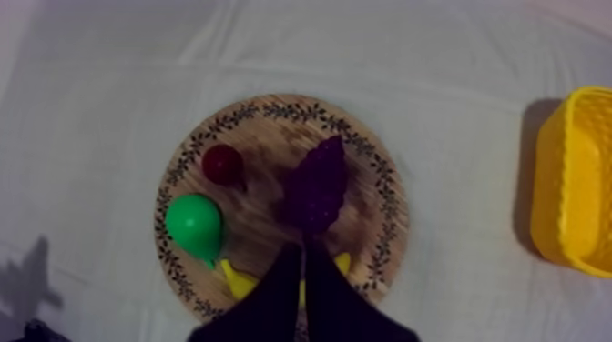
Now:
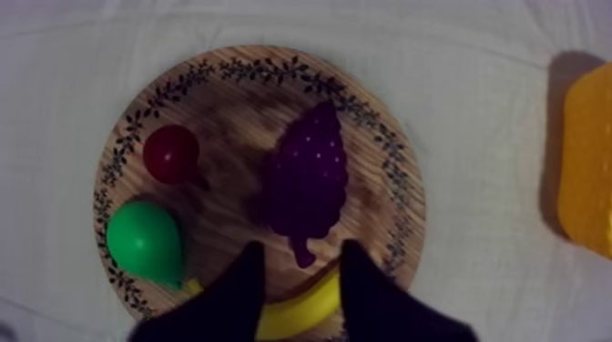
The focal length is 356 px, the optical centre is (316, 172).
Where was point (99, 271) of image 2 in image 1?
[151, 250]
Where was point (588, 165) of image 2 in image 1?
[547, 187]
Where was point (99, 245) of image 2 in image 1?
[156, 228]
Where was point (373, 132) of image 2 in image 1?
[370, 159]
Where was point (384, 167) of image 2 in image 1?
[377, 186]
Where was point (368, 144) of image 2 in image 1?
[365, 168]
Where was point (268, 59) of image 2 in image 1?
[297, 104]
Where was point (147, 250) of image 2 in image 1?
[194, 229]
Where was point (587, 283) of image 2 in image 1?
[567, 303]
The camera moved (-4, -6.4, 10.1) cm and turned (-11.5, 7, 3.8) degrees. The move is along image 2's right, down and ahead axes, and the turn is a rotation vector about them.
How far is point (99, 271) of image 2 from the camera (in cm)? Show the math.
Same point in image 1: (151, 250)
Lens distortion: too large to triangulate
Depth by eye ≈ 29.5 cm
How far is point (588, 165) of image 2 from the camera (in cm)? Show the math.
Same point in image 1: (547, 187)
Lens distortion: too large to triangulate
Depth by eye ≈ 26.0 cm
